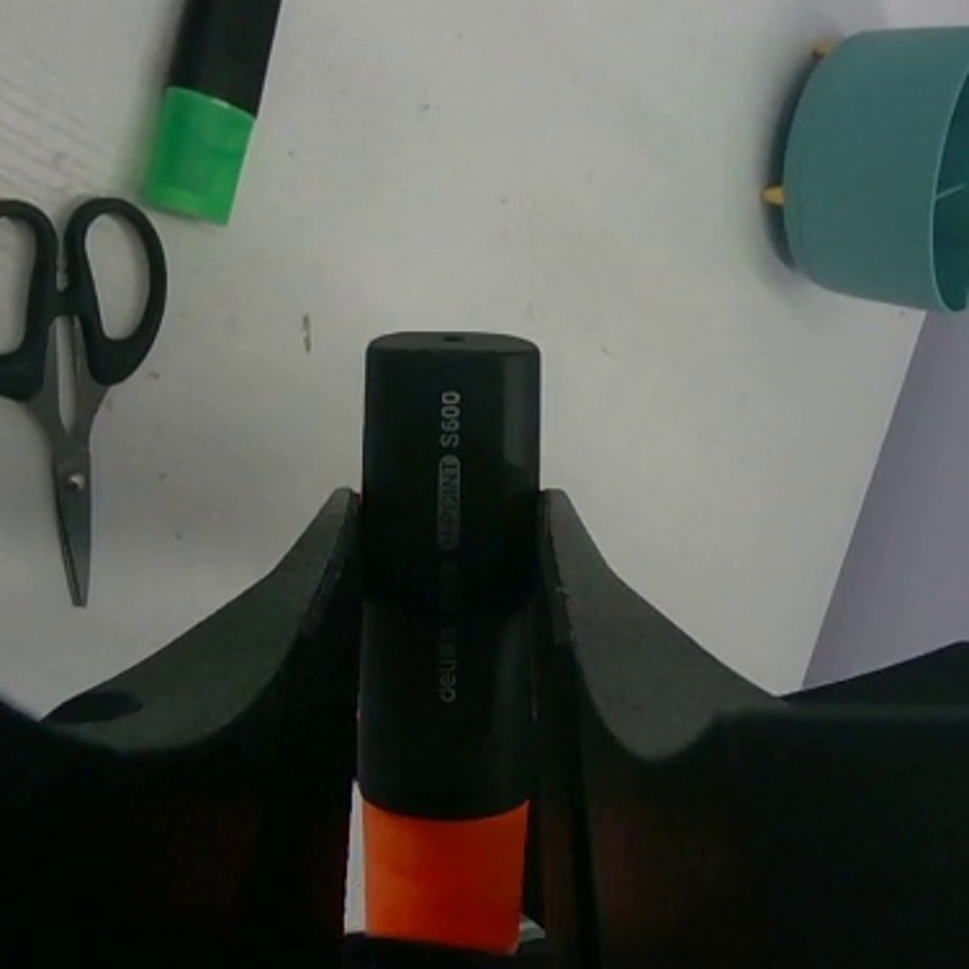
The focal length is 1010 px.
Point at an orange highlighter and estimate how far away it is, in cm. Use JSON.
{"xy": [451, 399], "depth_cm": 13.4}
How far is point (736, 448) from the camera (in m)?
0.586
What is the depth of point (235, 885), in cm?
6.5
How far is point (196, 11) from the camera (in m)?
0.267
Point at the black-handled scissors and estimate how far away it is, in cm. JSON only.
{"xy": [24, 373], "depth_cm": 25.9}
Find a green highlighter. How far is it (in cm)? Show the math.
Pixel: (230, 21)
Opposite edges: (183, 16), (274, 36)
Size in the image = sqrt((274 - 183)**2 + (36 - 16)**2) = 93 px
True size ~ 2.5 cm
Distance from the camera = focal length * true size / size in the image = 1010 * 2.5 / 93 = 27.2 cm
